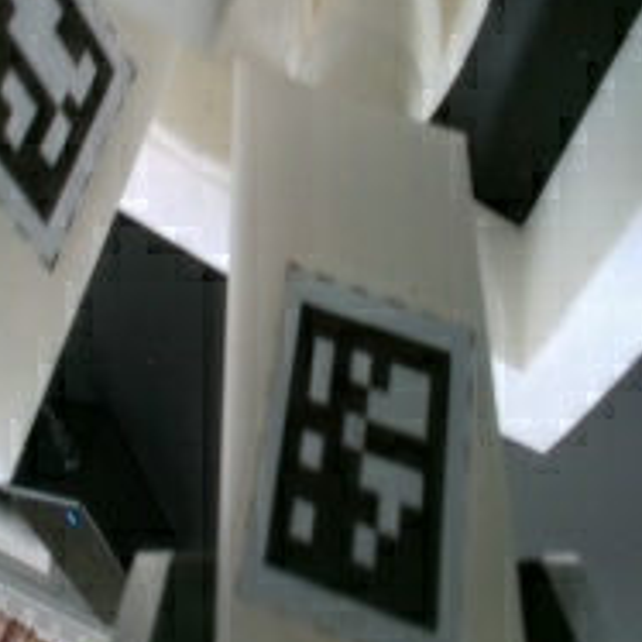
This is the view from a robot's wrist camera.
Pixel 633,396 has a depth from the camera of 7.5 inches.
Pixel 595,235 is at a depth of 5.0 inches.
Between pixel 15,286 and pixel 595,255, the more distant from the lens is pixel 595,255.
